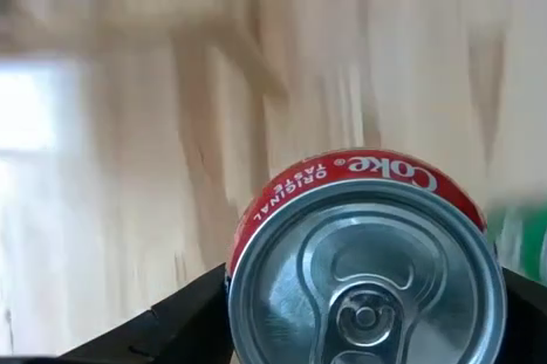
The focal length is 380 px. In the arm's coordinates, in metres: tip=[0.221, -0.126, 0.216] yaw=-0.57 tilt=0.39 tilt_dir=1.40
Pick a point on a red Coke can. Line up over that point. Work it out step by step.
Red Coke can: at (367, 297)
Spot straight below the gripper: (356, 280)
Error right in the picture ≈ 0.005 m
Error up in the picture ≈ 0.003 m
Picture right, in the arm's axes = (cos(yaw), sin(yaw)) = (cos(-0.57), sin(-0.57)) = (0.842, -0.540)
Picture up, in the arm's axes = (-sin(yaw), cos(yaw)) = (0.540, 0.842)
Move = error right × picture right + error up × picture up = 0.005 × (0.842, -0.540) + 0.003 × (0.540, 0.842) = (0.006, 0.000) m
Target = tip + move = (0.221, -0.126) + (0.006, 0.000) = (0.227, -0.126) m
Length of the move = √(0.006² + 0.000²) = 0.006 m
Lined up to begin with (within 0.02 m)? 0.006 < 0.02, so yes
